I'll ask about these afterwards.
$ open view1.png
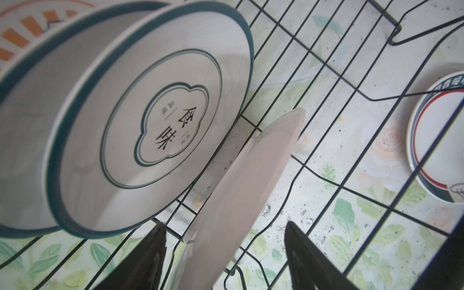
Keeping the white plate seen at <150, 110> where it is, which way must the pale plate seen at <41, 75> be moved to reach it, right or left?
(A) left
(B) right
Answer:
B
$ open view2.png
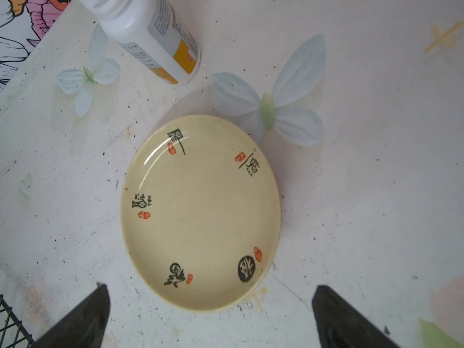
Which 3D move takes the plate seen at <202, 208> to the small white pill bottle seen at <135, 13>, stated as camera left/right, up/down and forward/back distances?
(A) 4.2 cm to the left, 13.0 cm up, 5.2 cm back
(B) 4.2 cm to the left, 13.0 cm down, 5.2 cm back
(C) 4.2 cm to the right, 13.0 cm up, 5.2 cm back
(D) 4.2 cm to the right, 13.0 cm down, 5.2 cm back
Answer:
A
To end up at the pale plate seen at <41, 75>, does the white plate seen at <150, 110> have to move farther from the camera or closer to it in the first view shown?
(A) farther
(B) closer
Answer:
B
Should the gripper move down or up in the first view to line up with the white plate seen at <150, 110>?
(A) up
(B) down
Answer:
A
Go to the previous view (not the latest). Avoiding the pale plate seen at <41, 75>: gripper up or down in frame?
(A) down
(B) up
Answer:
A
